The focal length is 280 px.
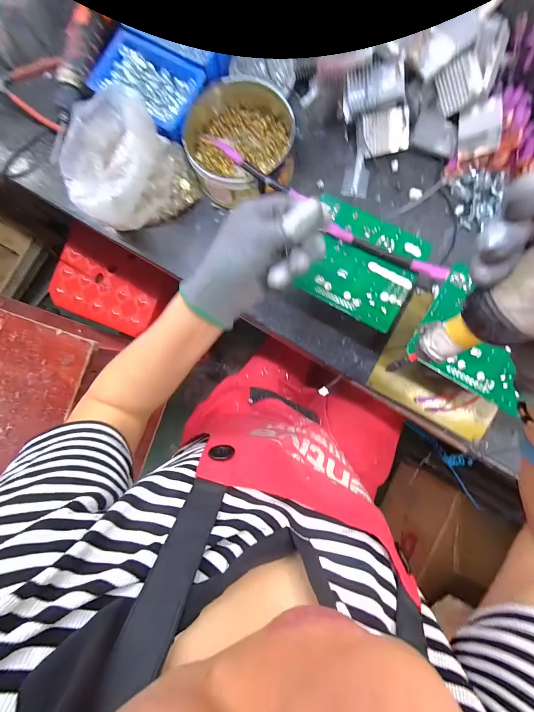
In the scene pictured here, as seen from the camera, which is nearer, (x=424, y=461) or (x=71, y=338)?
(x=71, y=338)

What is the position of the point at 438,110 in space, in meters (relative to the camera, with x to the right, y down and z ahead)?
(0.237, -0.339, 0.380)

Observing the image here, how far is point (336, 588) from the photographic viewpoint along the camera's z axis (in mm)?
199

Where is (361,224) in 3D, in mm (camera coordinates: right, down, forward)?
(117, -163, 342)

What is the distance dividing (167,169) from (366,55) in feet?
0.956

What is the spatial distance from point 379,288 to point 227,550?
1.005 feet

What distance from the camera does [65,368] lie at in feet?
1.250

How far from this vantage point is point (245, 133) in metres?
0.424

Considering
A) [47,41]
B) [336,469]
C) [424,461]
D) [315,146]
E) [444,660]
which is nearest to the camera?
[444,660]

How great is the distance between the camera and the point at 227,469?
0.243m

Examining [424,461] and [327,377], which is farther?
[424,461]

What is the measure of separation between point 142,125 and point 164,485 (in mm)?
417

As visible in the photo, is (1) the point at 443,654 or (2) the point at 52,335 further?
(2) the point at 52,335

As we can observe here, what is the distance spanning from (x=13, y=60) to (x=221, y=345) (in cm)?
82.8

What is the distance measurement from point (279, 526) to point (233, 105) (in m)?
0.562

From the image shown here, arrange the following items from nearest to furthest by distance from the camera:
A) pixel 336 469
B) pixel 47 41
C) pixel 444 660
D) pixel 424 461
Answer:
pixel 444 660 < pixel 336 469 < pixel 47 41 < pixel 424 461

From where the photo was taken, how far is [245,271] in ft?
0.786

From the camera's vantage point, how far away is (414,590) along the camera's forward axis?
8.85 inches

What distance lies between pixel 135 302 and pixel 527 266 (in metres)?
0.767

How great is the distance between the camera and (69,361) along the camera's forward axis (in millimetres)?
383

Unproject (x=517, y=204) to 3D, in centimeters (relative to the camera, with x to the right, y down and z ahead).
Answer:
(10.7, -6.5, 11.8)

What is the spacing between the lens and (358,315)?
33.5 centimetres

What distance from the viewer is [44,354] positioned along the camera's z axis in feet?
1.275
